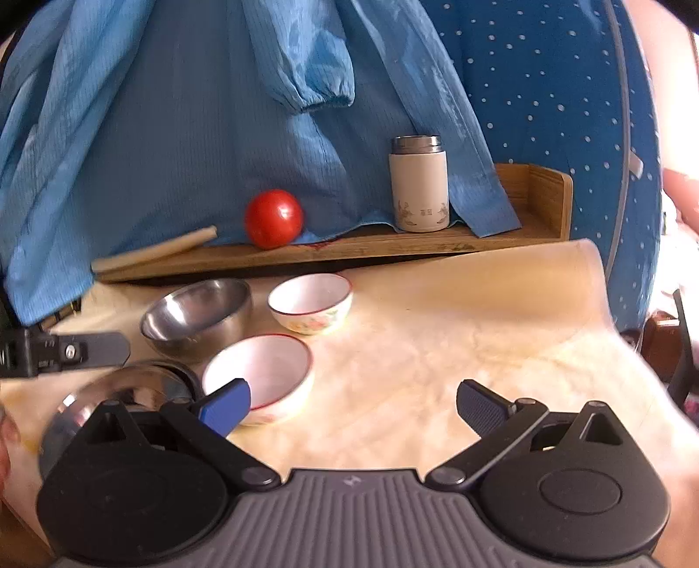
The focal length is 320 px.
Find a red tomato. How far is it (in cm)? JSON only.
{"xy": [275, 213], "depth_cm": 34.9}
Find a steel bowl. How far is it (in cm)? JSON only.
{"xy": [202, 318], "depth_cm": 32.9}
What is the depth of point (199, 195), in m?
0.413
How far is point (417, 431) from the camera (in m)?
0.206
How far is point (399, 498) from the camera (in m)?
0.051
